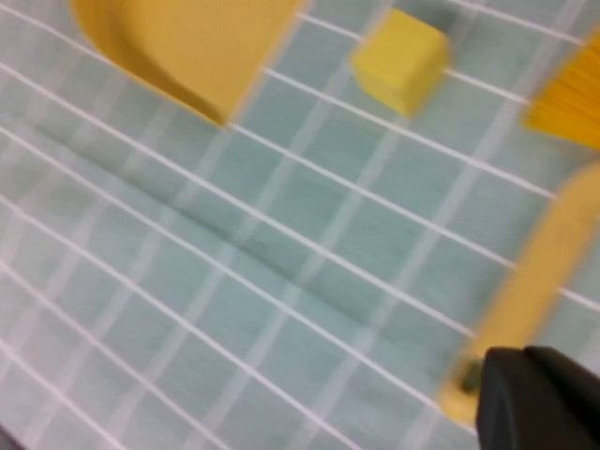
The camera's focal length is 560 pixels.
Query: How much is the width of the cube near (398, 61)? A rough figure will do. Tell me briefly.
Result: Around 4 cm across.
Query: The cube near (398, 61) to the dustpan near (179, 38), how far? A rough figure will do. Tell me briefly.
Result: ~16 cm
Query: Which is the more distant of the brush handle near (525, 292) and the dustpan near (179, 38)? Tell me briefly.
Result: The more distant is the dustpan.
